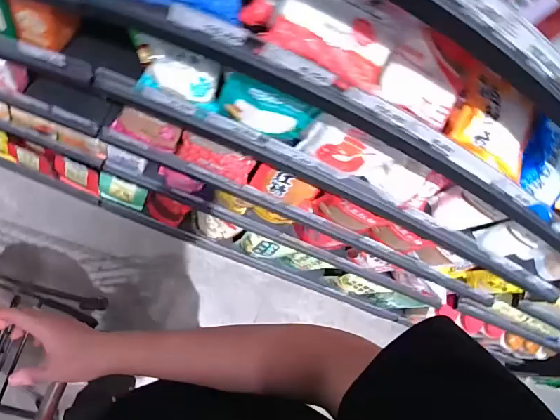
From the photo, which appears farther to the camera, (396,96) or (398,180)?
(398,180)

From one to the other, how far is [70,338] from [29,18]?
1.624 ft

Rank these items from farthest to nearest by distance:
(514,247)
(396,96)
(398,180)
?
(514,247)
(398,180)
(396,96)

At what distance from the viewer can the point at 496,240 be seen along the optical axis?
0.848 metres

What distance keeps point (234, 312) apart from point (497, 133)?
1.176 meters

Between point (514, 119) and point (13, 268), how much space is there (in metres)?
1.483

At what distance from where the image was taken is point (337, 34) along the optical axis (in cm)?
46.0

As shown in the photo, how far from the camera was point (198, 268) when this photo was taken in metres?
1.528

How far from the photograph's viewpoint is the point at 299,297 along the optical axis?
5.201 ft

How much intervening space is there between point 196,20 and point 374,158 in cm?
41.0

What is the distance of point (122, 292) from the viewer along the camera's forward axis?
1.359 metres

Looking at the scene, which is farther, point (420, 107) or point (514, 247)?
point (514, 247)

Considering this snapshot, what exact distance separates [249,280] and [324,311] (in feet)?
1.148

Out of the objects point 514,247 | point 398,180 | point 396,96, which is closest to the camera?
point 396,96

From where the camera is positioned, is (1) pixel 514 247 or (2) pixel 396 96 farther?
(1) pixel 514 247

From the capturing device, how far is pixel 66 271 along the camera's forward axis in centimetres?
136.3

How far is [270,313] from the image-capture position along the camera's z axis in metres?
1.549

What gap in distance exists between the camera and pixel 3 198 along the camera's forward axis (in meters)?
1.268

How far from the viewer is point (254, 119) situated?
679mm

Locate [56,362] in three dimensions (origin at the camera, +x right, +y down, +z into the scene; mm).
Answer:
(-242, 174, 413)

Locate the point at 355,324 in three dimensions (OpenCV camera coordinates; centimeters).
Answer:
(33.6, 48.3, 179.5)

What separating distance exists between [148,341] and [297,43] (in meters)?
0.371

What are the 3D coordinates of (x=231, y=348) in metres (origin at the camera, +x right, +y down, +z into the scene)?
(-0.047, 0.145, 0.435)
